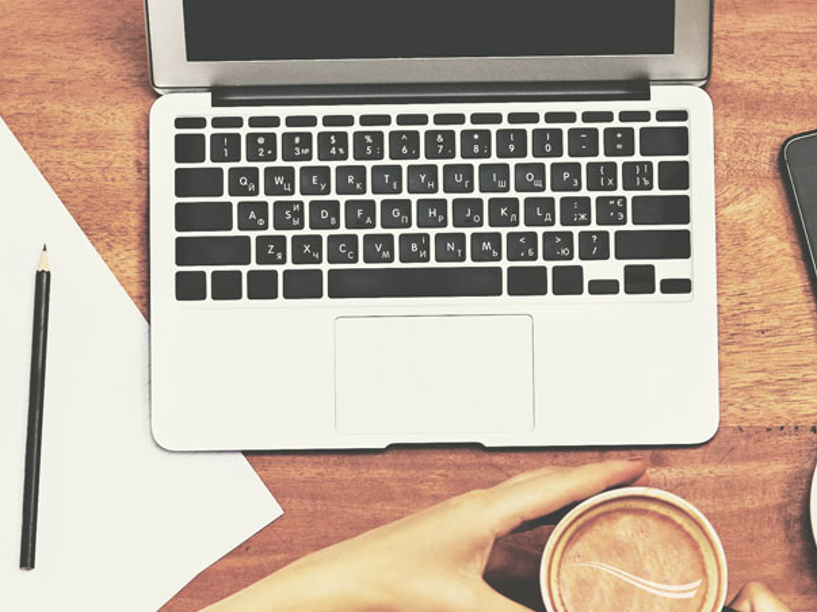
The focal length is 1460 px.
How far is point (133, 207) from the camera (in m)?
0.80
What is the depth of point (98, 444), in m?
0.79
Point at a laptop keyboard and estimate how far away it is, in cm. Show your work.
Location: (434, 205)
Edges: (178, 209), (688, 205)
Size in the image = sqrt((688 - 178)^2 + (209 - 205)^2) = 510 px
Physical size ≈ 27.0 cm
Depth = focal length * physical size / size in the image = 1460 * 27.0 / 510 = 77.3 cm
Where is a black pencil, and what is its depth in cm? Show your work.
Location: (37, 414)
Edges: (26, 567), (45, 248)
Size in the image = sqrt((45 - 26)^2 + (567 - 248)^2) = 320 px
Physical size ≈ 17.0 cm
Depth = focal length * physical size / size in the image = 1460 * 17.0 / 320 = 77.6 cm
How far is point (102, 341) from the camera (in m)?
0.79
